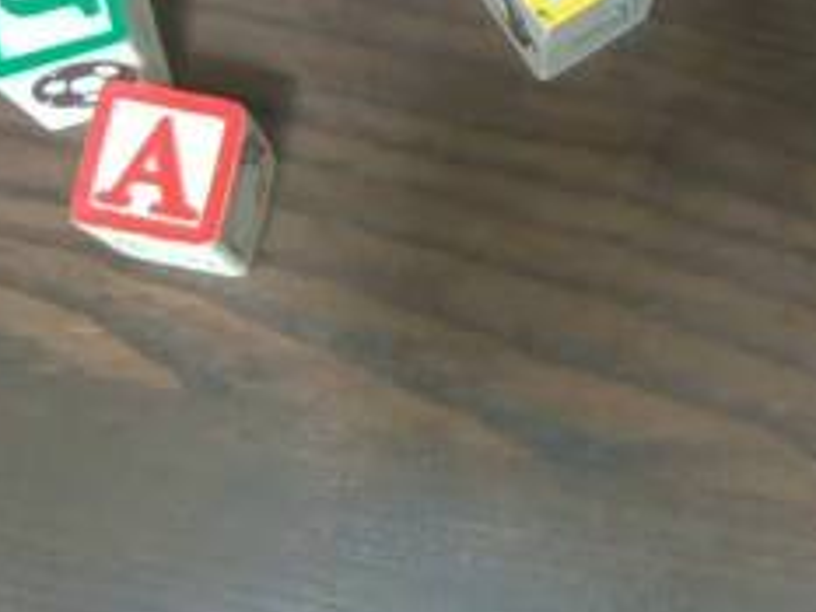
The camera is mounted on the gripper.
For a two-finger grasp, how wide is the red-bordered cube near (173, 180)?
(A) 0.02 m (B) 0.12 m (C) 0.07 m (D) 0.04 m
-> D
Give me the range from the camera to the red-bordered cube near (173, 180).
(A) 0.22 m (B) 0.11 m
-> A
